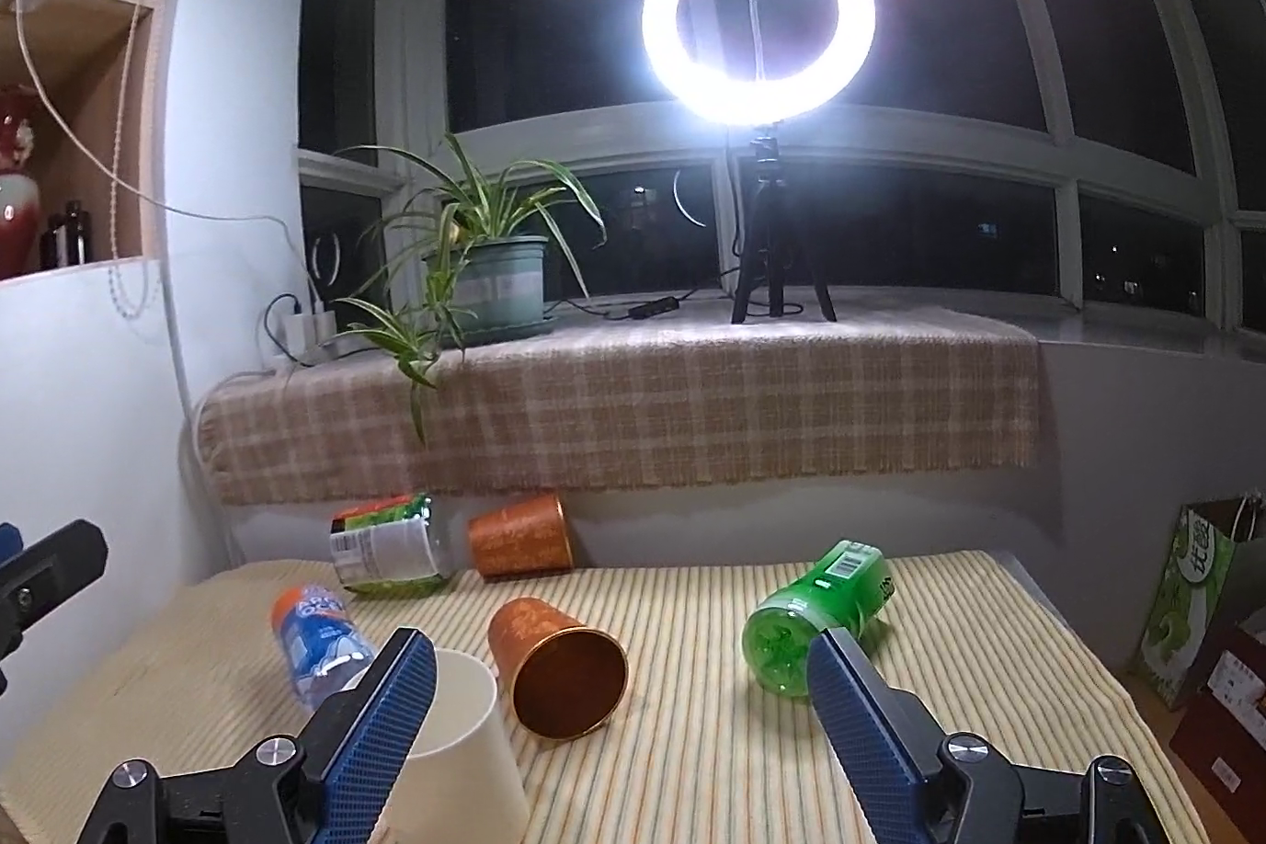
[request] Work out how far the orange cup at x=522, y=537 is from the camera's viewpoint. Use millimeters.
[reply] The depth is 473 millimeters.
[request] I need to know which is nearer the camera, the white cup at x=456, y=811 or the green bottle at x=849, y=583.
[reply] Pretty sure it's the white cup.
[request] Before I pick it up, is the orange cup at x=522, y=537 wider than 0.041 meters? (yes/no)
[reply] yes
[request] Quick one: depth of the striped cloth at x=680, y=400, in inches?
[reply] Roughly 18.7 inches from the viewpoint.
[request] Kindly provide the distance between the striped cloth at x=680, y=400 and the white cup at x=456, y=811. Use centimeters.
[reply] Just about 36.5 centimeters.
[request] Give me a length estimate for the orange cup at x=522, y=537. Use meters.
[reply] It comes to about 0.085 meters.
